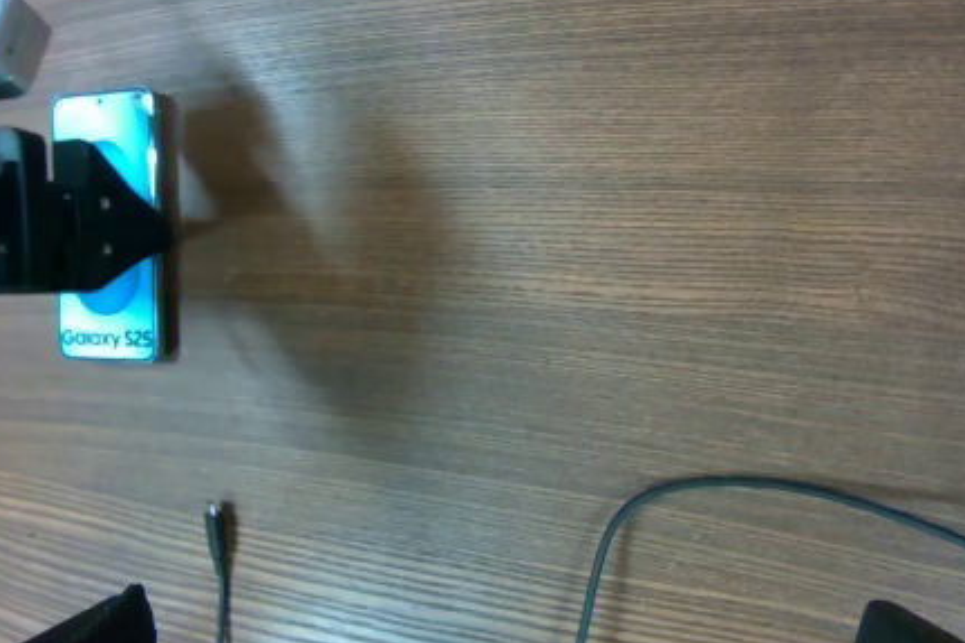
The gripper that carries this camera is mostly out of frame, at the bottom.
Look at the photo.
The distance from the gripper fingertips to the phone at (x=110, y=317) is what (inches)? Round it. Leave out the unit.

15

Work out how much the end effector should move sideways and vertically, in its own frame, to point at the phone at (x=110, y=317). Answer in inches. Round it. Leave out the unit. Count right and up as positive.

-8, -3

